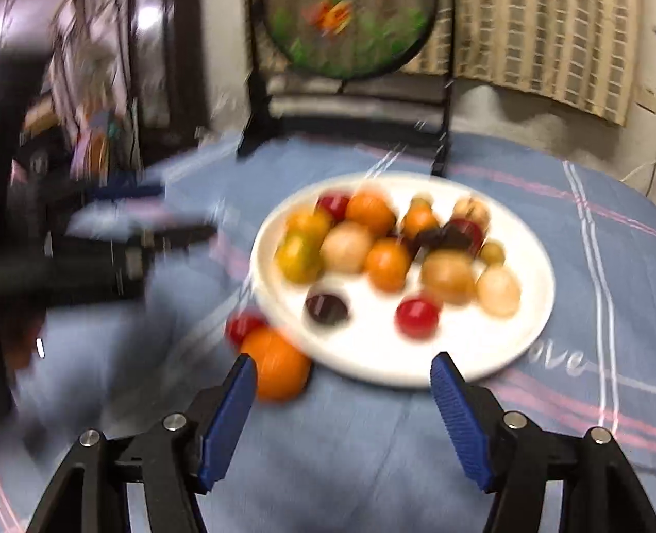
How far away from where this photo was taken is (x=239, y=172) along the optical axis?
464 millimetres

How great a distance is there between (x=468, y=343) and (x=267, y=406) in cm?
14.3

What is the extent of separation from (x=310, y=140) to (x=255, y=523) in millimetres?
574

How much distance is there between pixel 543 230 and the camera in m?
0.294

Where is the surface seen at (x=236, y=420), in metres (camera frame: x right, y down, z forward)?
(-0.029, 0.048, 0.088)

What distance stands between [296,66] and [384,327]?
17.79 inches

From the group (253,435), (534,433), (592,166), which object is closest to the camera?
(534,433)

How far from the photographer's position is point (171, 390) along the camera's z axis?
0.193 m

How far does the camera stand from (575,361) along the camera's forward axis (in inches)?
6.87

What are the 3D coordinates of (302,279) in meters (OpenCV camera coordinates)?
(-0.019, 0.010, 0.241)

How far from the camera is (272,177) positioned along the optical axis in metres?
0.436

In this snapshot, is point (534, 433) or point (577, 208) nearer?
point (534, 433)

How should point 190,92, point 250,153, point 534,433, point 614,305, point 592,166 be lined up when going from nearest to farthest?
point 534,433, point 614,305, point 250,153, point 592,166, point 190,92

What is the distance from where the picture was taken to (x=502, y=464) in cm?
5.7

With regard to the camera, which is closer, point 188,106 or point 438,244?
point 438,244

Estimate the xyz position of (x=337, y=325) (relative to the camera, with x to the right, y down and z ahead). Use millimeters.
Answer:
(7, 42, 224)

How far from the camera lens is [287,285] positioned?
248mm

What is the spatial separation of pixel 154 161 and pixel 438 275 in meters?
1.904

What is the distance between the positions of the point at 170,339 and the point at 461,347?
0.724ft

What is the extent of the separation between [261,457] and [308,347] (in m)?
0.073

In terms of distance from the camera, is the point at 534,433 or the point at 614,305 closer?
the point at 534,433

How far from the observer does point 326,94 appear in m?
0.464

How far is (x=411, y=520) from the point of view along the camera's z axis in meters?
0.121
